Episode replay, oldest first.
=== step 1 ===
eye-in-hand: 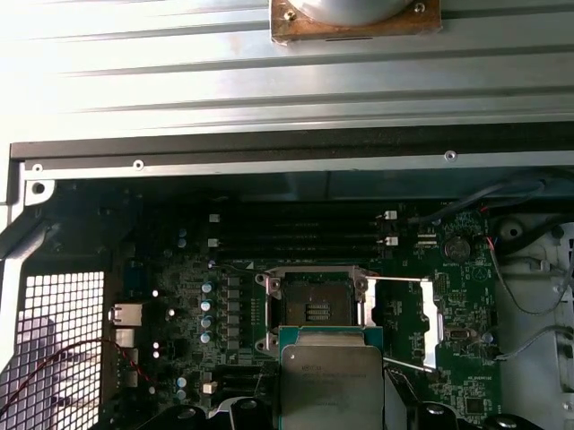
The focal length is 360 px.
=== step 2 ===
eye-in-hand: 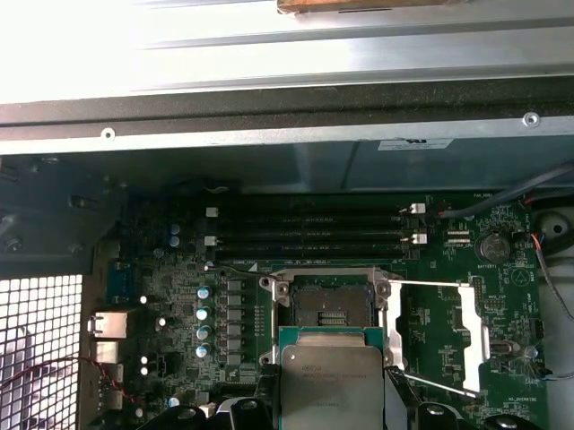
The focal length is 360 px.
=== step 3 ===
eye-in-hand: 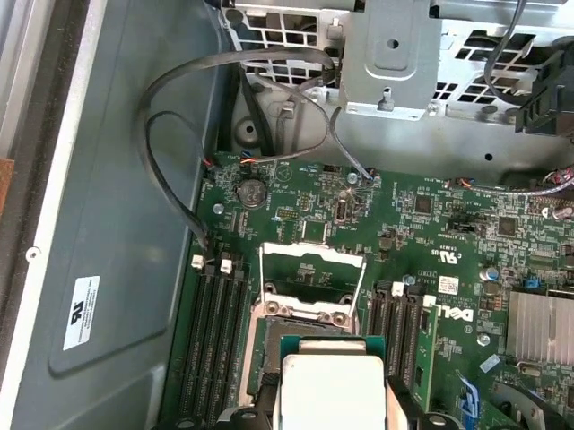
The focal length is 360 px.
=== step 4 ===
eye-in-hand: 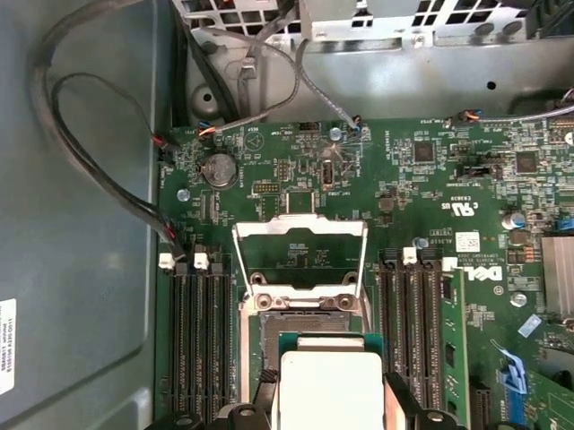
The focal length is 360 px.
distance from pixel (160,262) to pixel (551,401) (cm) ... 20.8
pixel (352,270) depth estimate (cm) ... 20.8
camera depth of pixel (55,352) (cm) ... 13.7
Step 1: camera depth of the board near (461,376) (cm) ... 27.8
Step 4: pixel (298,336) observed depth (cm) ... 15.8
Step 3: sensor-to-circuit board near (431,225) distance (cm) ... 25.0
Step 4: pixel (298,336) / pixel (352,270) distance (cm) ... 6.4
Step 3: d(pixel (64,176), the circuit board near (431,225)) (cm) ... 22.1
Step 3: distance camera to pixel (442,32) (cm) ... 19.5
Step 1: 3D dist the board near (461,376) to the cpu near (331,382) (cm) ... 17.6
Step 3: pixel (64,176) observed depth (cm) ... 11.7
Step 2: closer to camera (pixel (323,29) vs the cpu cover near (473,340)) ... cpu cover near (473,340)
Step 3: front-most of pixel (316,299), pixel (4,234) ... pixel (4,234)
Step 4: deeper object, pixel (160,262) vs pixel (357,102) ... pixel (357,102)
